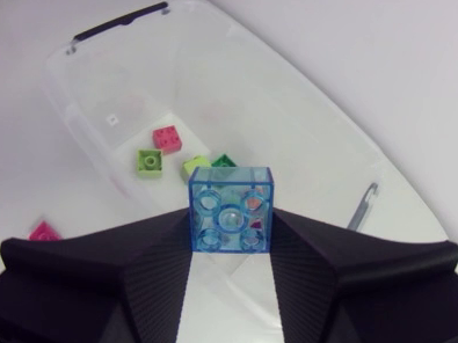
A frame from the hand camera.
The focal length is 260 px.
* **object width the translucent blue duplo brick at x=230, y=210:** 3.0 cm
* **depth at the translucent blue duplo brick at x=230, y=210:** 9.4 cm
